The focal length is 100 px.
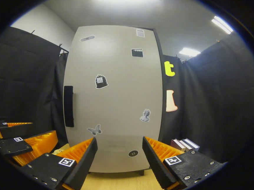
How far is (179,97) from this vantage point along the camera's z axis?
0.972 m

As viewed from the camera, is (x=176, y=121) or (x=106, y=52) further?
(x=176, y=121)

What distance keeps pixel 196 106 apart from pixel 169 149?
96.9 centimetres

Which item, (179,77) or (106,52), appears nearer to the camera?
(106,52)

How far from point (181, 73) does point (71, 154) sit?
4.522ft

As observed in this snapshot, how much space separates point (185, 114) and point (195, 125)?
0.637 feet

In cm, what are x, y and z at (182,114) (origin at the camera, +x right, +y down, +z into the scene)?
(62.4, 23.8, 88.5)

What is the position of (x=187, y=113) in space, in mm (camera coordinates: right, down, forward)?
(659, 217, 841)

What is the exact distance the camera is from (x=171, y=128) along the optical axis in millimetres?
856

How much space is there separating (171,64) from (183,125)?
92.9cm

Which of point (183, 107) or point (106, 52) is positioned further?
point (183, 107)

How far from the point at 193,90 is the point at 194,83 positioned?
0.101 meters

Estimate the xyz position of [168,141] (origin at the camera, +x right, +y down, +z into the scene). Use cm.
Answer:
(46.6, 55.8, 81.0)

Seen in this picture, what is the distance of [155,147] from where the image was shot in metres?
0.102

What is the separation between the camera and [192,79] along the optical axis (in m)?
0.920

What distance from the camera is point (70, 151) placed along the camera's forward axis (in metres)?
0.080

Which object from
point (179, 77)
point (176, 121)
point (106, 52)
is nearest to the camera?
point (106, 52)

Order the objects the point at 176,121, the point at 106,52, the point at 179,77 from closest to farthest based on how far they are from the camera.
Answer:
the point at 106,52 → the point at 176,121 → the point at 179,77

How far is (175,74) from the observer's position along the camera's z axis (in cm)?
111.1

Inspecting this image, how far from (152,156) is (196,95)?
3.395ft

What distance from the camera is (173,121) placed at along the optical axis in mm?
878

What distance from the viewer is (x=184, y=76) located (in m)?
1.057

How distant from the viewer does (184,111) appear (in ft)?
2.865
